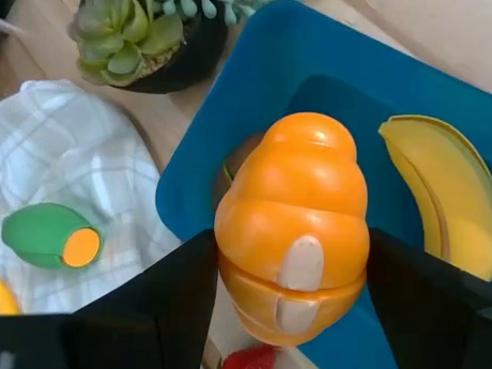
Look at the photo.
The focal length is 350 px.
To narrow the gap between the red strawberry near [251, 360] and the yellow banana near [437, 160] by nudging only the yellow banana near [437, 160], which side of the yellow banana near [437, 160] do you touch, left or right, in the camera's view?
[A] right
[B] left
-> A
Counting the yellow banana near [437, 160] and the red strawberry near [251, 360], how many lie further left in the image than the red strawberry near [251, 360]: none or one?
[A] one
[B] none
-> B
